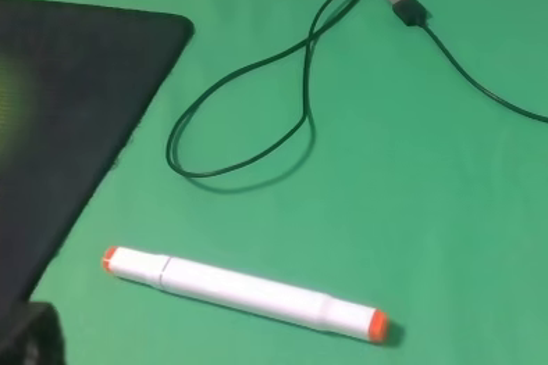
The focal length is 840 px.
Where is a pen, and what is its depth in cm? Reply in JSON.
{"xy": [242, 293], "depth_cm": 41.1}
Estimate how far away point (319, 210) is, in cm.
46.1
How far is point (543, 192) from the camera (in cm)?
45.0
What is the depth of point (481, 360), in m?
0.386
